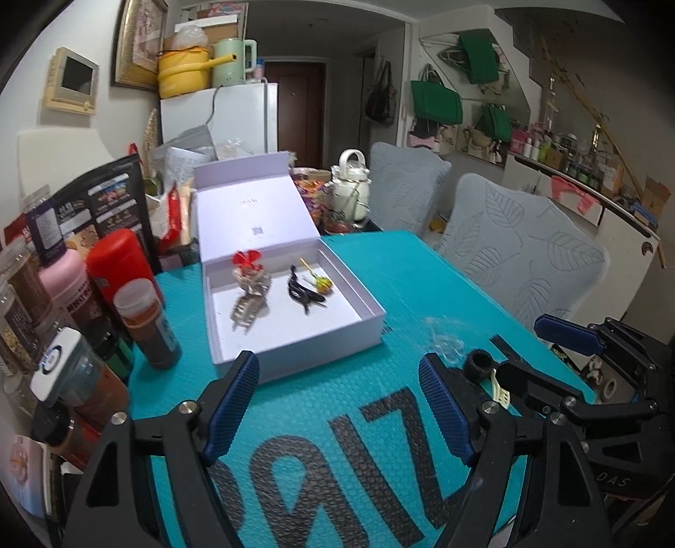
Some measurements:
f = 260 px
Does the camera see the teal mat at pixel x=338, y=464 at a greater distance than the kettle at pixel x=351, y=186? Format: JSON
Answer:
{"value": false}
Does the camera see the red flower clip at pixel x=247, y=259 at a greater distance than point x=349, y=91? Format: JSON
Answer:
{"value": false}
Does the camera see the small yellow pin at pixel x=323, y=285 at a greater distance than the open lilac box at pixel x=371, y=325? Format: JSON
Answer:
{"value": true}
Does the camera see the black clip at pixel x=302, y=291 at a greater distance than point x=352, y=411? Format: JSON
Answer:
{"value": true}
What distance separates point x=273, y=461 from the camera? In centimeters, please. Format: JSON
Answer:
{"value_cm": 21.9}
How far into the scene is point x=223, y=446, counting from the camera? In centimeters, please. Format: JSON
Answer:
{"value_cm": 6.8}
